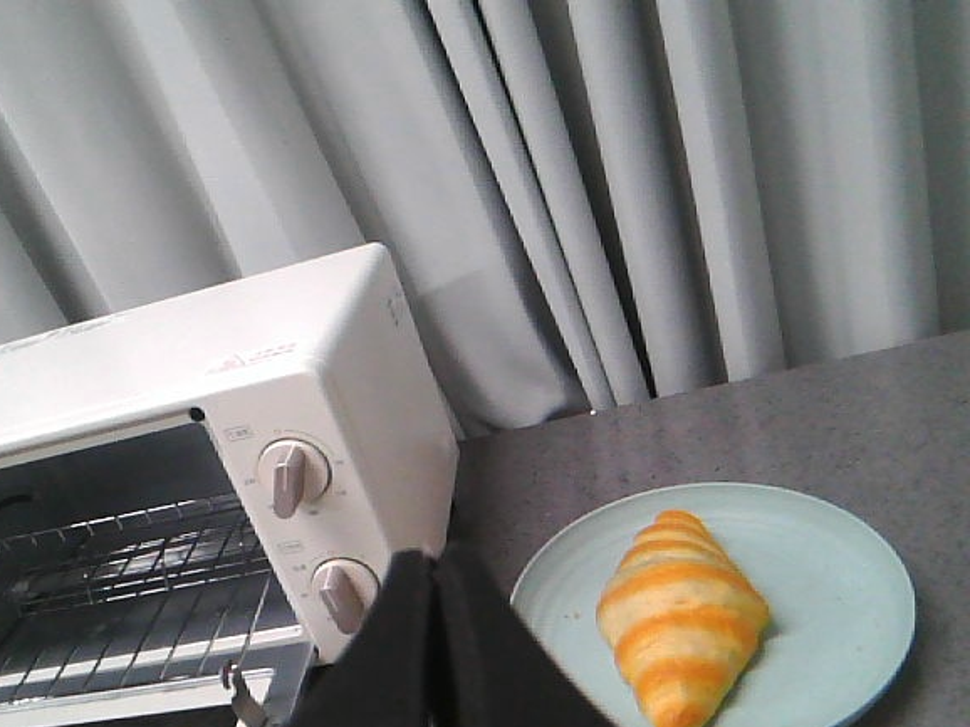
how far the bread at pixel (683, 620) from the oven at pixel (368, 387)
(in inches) 7.7
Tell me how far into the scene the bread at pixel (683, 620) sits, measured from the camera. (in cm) 39.0
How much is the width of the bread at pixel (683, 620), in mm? 77
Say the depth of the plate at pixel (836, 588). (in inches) 16.8
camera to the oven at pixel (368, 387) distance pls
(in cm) 44.3
